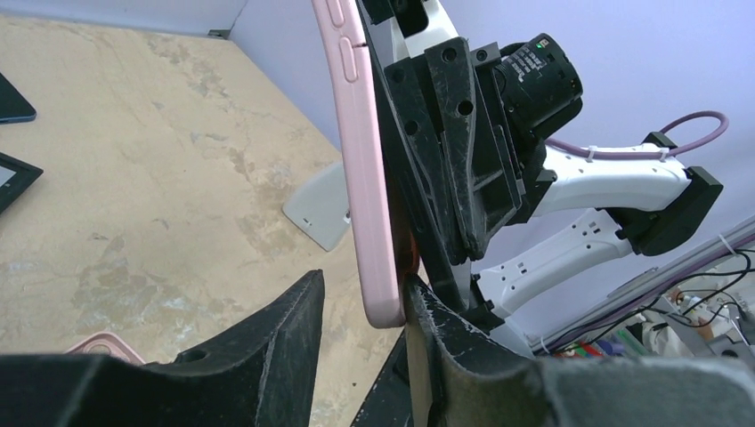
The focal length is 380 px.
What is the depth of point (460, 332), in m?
0.088
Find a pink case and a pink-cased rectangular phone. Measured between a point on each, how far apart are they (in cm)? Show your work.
Pink case: at (106, 342), depth ≈ 34.4 cm
Pink-cased rectangular phone: at (362, 131), depth ≈ 11.2 cm
Offset in the image plane ≈ 28.3 cm
Depth offset = 34.4 - 11.2 = 23.2 cm
Total distance = √(offset in the image plane² + depth offset²) = √(28.3² + 23.2²) = 36.6 cm
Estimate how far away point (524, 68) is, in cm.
28.0
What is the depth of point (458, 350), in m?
0.076
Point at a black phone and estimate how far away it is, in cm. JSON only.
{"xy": [24, 115], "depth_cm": 42.7}
